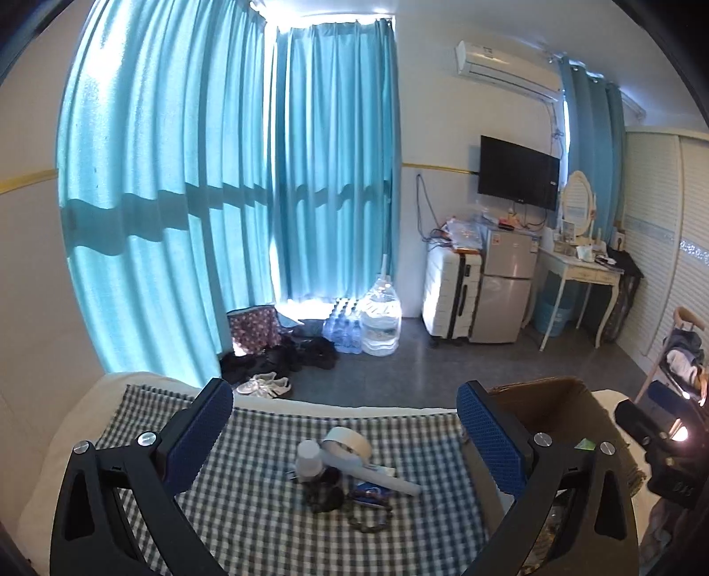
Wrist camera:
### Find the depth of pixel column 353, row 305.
approx. 1.84 meters

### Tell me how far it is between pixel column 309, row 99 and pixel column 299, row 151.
approx. 0.43 meters

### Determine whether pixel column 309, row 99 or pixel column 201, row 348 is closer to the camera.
pixel column 201, row 348

